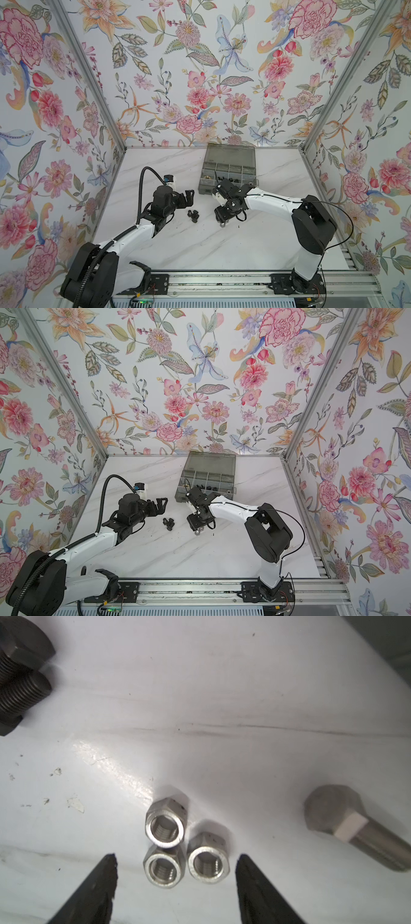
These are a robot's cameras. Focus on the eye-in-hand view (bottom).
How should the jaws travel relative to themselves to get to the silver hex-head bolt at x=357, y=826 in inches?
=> Move the gripper 3.1 inches to the right, 0.8 inches up and 0.2 inches forward.
